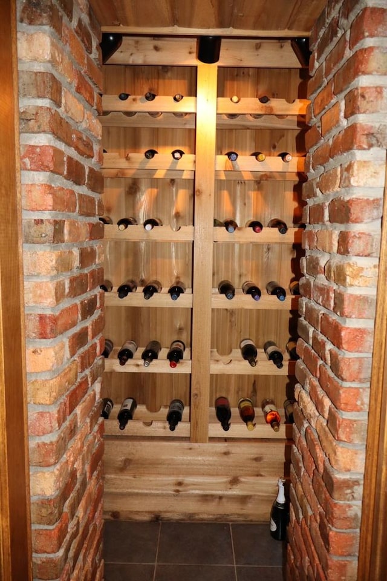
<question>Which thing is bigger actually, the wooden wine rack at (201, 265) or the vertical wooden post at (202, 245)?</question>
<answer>The wooden wine rack is bigger.</answer>
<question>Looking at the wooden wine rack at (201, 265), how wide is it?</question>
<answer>2.9 ft or so.</answer>
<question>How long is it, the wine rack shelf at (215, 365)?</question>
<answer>Around 2.9 ft long.</answer>
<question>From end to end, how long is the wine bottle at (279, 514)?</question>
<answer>0.9 ft end to end.</answer>
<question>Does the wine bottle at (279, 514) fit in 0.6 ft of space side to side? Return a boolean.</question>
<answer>True</answer>
